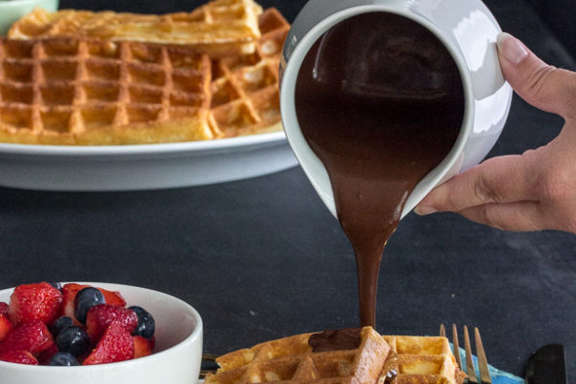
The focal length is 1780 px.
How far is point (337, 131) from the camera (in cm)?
87.2
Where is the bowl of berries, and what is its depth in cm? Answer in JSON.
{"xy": [72, 377], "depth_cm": 75.5}
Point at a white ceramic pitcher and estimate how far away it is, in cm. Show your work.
Pixel: (432, 14)
Opposite edges: (307, 3), (508, 110)
Apparent span = sqrt((508 - 307)^2 + (110 - 3)^2) = 228 px
True span: about 10.6 cm
Depth = focal length * true span / apparent span = 1780 * 10.6 / 228 = 82.8 cm
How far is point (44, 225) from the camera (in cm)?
112.8
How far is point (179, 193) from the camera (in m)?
1.199
